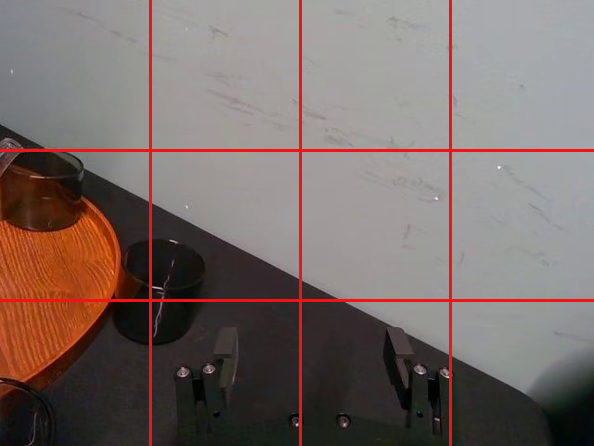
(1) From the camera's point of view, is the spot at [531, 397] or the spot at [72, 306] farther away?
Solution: The spot at [531, 397].
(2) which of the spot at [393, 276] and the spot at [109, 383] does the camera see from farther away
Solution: The spot at [393, 276].
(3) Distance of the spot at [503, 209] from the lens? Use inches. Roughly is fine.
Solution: ~14 in.
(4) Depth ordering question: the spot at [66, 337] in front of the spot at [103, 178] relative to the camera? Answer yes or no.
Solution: Yes.
